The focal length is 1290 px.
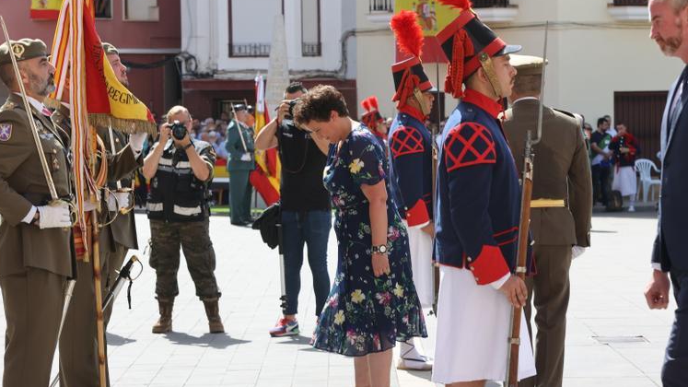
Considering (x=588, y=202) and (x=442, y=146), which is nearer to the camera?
(x=442, y=146)

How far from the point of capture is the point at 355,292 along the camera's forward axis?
23.9 feet

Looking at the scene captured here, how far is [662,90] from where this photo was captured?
31.3m

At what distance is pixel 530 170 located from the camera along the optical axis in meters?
5.61

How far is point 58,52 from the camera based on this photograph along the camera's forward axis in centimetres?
726

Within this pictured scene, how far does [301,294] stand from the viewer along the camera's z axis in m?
13.0

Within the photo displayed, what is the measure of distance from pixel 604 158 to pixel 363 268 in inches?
803

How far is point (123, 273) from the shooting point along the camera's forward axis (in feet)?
25.5

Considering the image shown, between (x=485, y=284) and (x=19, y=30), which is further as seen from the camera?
(x=19, y=30)

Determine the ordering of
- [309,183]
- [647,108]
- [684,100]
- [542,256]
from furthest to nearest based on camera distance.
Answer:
[647,108], [309,183], [542,256], [684,100]

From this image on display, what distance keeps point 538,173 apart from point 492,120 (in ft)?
4.78

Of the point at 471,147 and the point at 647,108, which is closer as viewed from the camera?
the point at 471,147

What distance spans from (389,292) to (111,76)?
6.54ft

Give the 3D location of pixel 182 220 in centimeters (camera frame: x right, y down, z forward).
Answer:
(-135, 23, 1079)

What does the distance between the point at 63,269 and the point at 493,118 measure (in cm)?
232

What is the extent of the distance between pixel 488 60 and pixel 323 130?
182cm

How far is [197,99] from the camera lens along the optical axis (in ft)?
111

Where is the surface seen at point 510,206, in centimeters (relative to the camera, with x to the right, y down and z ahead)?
(73, 6, 561)

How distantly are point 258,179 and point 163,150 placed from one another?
4.02m

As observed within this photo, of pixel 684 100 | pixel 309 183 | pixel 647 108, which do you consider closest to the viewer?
pixel 684 100

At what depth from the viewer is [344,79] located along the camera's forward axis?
1301 inches

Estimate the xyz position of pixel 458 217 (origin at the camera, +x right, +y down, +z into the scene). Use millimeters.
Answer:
(484, 103, 5454)

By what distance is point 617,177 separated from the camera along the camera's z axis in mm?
26948
